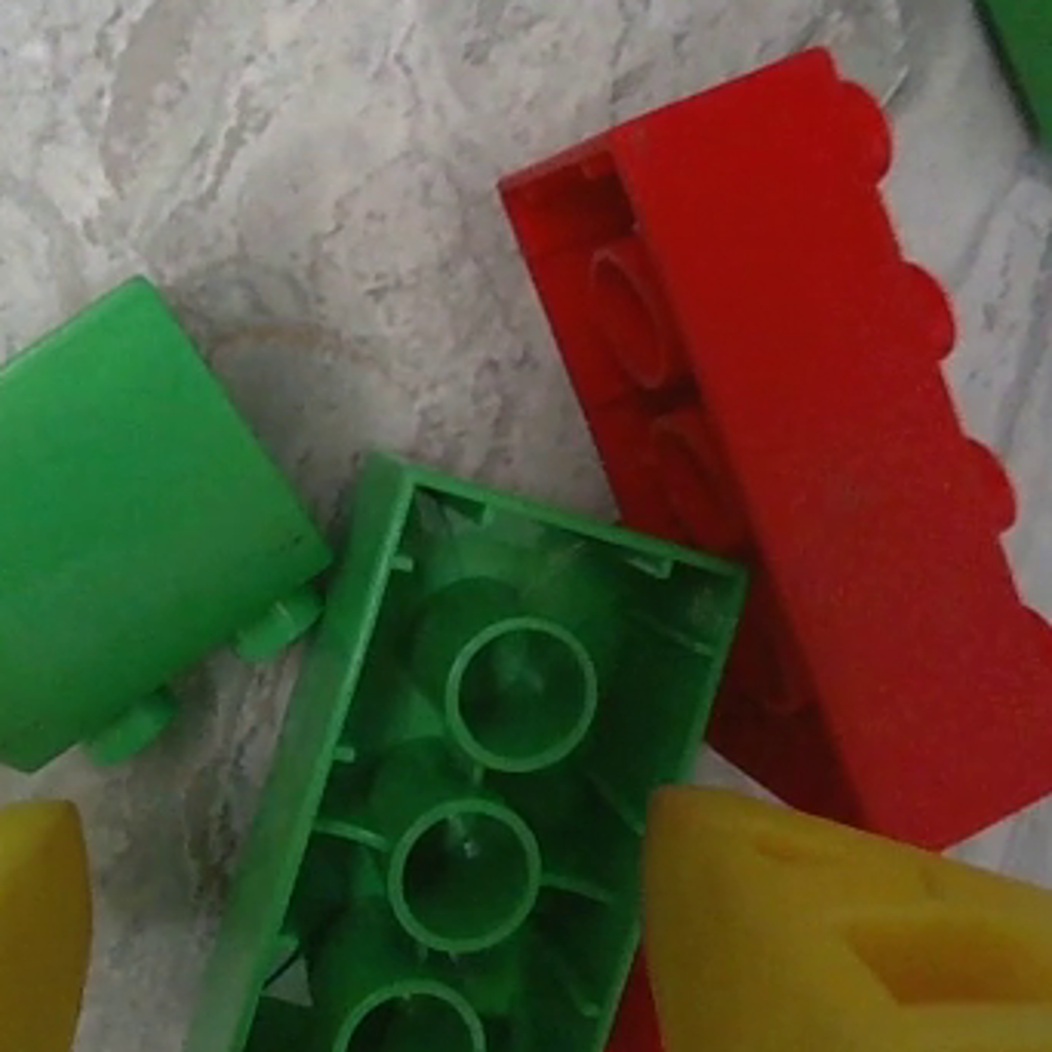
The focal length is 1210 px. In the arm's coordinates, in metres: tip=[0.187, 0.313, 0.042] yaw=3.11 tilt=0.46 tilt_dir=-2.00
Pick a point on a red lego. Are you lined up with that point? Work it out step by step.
Red lego: at (798, 459)
Where the gripper would land: (349, 815)
Gap right in the image ≈ 0.033 m
Gap up in the image ≈ 0.030 m
Image right, in the arm's axes = (cos(yaw), sin(yaw)) = (cos(3.11), sin(3.11)) = (-1.000, 0.032)
Image up, in the arm's axes = (-sin(yaw), cos(yaw)) = (-0.032, -1.000)
Move = gap right · image right + gap up · image up = 0.033 · (-1.000, 0.032) + 0.030 · (-0.032, -1.000) = (-0.034, -0.029) m
Goal = tip + move = (0.187, 0.313) + (-0.034, -0.029) = (0.153, 0.284) m
Distance to move = √((-0.034)² + (-0.029)²) = 0.045 m
Lined up (within 0.02 m)? 0.045 ≥ 0.02, so no
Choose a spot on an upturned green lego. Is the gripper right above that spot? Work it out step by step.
Upturned green lego: at (481, 841)
Where the gripper would land: (349, 815)
Gap right in the image ≈ 0.012 m
Gap up in the image ≈ -0.004 m
Image right, in the arm's axes = (cos(yaw), sin(yaw)) = (cos(3.11), sin(3.11)) = (-1.000, 0.032)
Image up, in the arm's axes = (-sin(yaw), cos(yaw)) = (-0.032, -1.000)
Move = gap right · image right + gap up · image up = 0.012 · (-1.000, 0.032) + (-0.004) · (-0.032, -1.000) = (-0.012, 0.004) m
Goal = tip + move = (0.187, 0.313) + (-0.012, 0.004) = (0.175, 0.317) m
Distance to move = √((-0.012)² + 0.004²) = 0.013 m
Lined up (within 0.02 m)? 0.013 < 0.02, so yes
